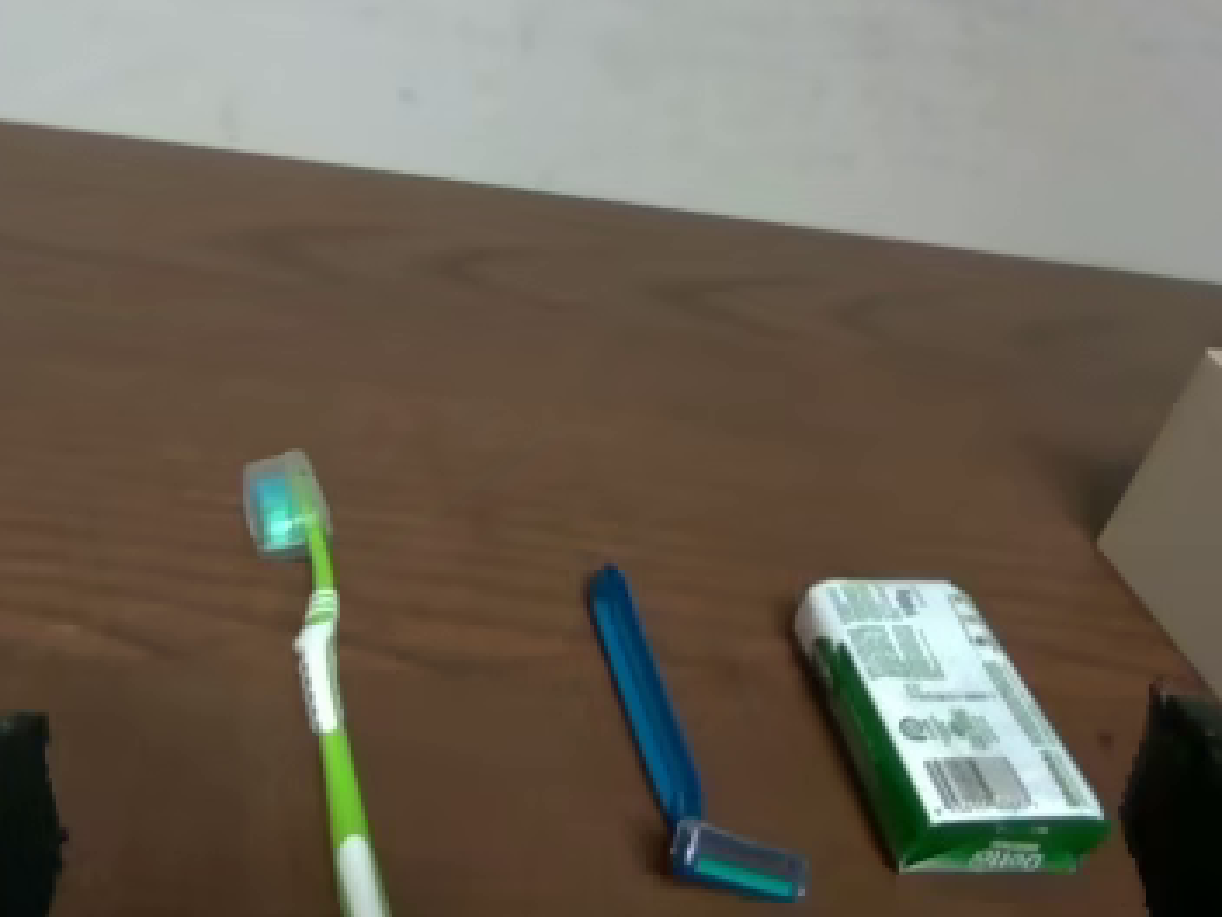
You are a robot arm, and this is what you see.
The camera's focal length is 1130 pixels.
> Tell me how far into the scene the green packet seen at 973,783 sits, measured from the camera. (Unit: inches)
About 11 in from the camera.
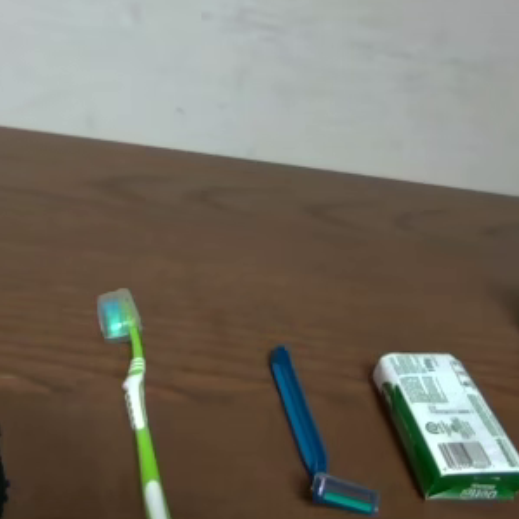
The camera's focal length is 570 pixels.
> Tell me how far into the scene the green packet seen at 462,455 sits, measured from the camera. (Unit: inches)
About 11 in from the camera.
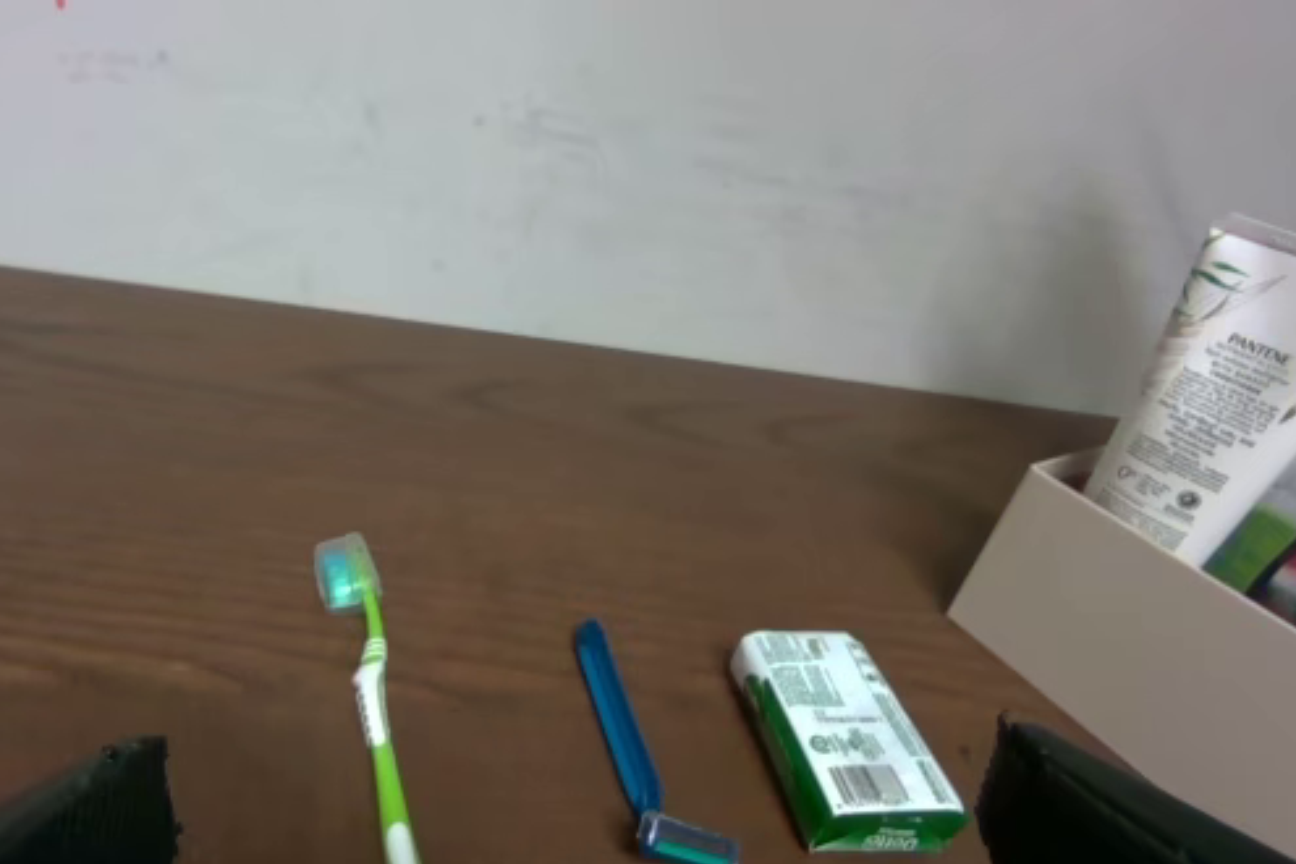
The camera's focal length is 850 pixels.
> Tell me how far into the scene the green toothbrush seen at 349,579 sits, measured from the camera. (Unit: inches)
About 14 in from the camera.
